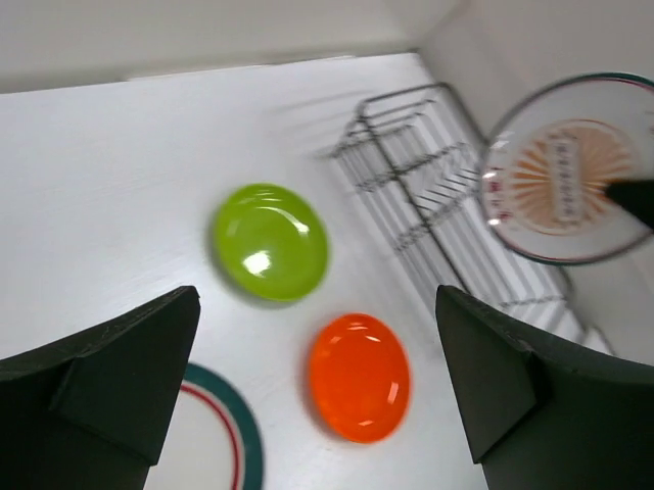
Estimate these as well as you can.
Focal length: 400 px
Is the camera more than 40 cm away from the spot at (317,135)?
yep
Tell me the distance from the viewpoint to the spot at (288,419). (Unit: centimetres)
42.5 cm
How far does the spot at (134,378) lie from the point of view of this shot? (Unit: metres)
0.103 m
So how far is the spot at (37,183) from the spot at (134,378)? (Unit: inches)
14.2 in
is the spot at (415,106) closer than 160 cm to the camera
yep
